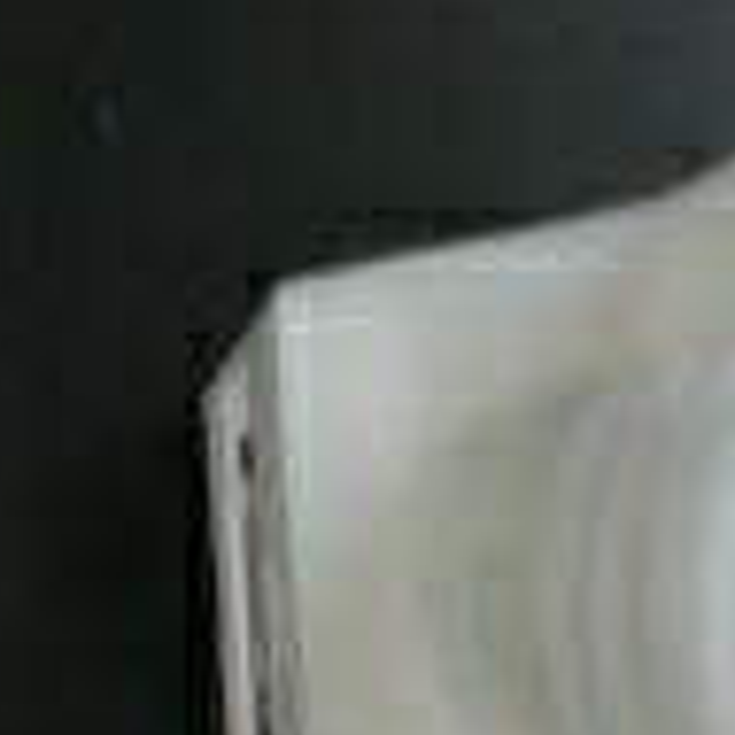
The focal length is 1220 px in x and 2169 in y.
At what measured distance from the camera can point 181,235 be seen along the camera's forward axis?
159 mm

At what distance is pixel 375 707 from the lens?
0.104 m

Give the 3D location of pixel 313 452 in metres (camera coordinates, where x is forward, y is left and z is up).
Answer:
(0.104, 0.005, -0.004)

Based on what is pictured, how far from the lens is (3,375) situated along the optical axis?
6.06 inches

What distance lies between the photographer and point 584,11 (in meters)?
0.170

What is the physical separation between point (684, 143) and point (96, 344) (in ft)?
0.268

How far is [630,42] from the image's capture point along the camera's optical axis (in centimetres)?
17.1

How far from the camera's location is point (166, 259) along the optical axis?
0.158m

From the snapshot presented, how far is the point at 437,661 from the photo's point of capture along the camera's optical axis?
0.105m

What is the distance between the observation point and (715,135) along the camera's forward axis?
17.4 cm

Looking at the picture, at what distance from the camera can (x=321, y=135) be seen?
16.3 cm

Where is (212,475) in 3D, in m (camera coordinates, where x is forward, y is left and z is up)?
(0.156, 0.020, -0.008)

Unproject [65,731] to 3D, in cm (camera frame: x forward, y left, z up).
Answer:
(15.5, 3.9, -2.7)
